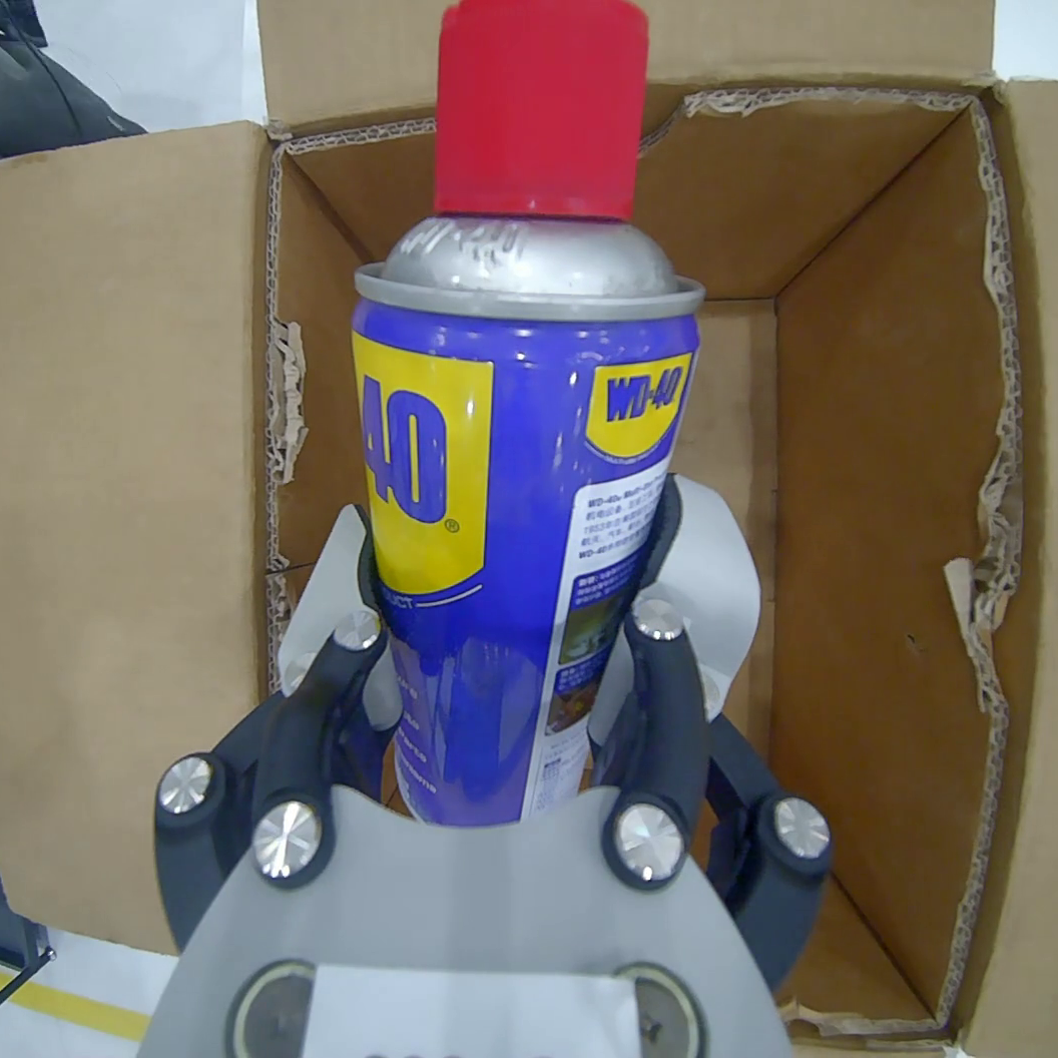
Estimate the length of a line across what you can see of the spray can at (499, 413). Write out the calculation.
True size ≈ 5.4 cm
Opposite edges: (361, 413), (682, 413)
Size in pixels = 682 - 361 = 321 px
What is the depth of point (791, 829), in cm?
6.4
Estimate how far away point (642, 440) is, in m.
0.08
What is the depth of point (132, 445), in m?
0.16
